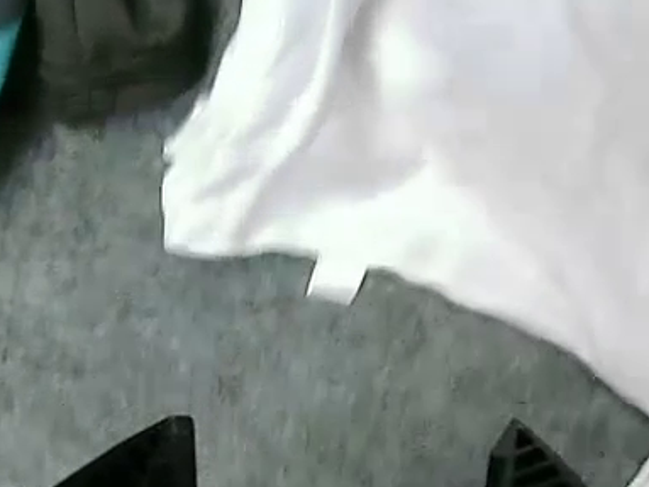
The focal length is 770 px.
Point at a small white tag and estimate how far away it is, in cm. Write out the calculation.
Location: (334, 280)
Endpoints: (310, 275), (360, 287)
Apparent span = √((360 - 310)² + (287 - 275)²) = 51 px
Actual span ≈ 1.6 cm
Depth = focal length · actual span / apparent span = 770 · 1.6 / 51 = 24.2 cm
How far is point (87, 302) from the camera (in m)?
0.238
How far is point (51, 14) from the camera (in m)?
0.182
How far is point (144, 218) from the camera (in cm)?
22.8
